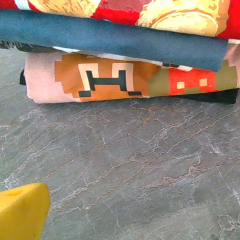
In the gripper's forward direction, the gap from the tips to the slate-blue shirt located at column 109, row 37 measures 4 inches.
The off-center distance of the slate-blue shirt located at column 109, row 37 from the gripper centerline is 1 inch left.
Measured against the claw, the pink shirt located at column 134, row 80 lies left.
Depth-wise, along the approach, the pink shirt located at column 134, row 80 lies in front of the fingers by 4 inches.
